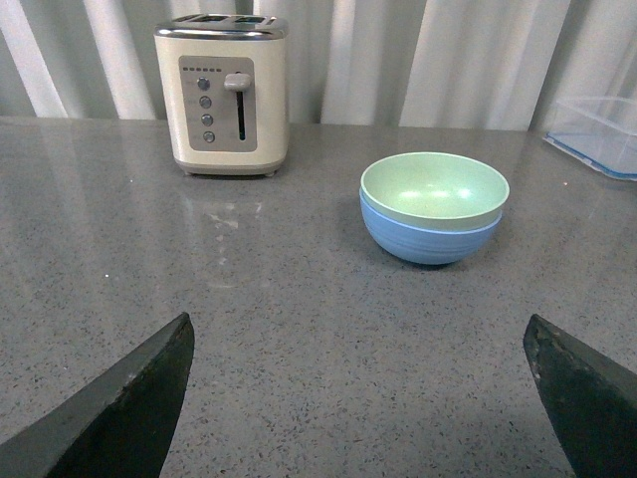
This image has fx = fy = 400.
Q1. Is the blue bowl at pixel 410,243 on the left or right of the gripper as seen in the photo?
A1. right

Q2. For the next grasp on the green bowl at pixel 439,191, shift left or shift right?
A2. right

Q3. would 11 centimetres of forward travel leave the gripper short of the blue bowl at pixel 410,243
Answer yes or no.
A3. yes

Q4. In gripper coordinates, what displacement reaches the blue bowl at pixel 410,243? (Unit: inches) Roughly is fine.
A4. right by 3, down by 4 and forward by 9

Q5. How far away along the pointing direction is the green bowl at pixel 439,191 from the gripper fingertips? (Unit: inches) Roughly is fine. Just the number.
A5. 13

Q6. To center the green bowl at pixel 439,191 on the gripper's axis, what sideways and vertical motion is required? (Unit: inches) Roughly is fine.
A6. right by 5 and down by 4

